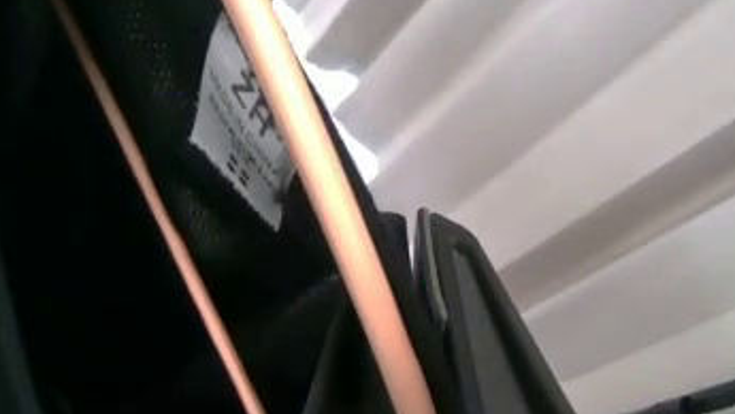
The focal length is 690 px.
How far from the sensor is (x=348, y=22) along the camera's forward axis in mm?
1452

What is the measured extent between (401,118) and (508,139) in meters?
0.267

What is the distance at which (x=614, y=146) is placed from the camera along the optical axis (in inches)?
40.86

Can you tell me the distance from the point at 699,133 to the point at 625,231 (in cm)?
18.4

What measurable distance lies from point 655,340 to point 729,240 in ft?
0.634

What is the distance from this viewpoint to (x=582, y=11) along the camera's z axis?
3.432ft

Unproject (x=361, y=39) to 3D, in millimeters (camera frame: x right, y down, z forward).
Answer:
(-14, -346, 1454)

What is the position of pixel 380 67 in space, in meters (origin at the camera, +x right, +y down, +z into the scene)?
(0.025, -0.280, 1.414)

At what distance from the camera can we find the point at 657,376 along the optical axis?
102.3 cm

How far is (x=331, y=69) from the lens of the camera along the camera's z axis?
153.8 centimetres

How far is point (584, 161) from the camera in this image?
3.546ft

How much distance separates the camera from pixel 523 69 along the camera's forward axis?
1151 millimetres

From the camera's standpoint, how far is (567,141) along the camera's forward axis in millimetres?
1100

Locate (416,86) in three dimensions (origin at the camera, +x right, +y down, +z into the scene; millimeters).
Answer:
(94, -231, 1350)

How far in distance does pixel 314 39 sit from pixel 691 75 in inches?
33.17

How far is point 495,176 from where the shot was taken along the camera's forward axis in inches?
48.30

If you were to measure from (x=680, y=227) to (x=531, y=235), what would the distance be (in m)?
0.262

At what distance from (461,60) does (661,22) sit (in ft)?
1.257
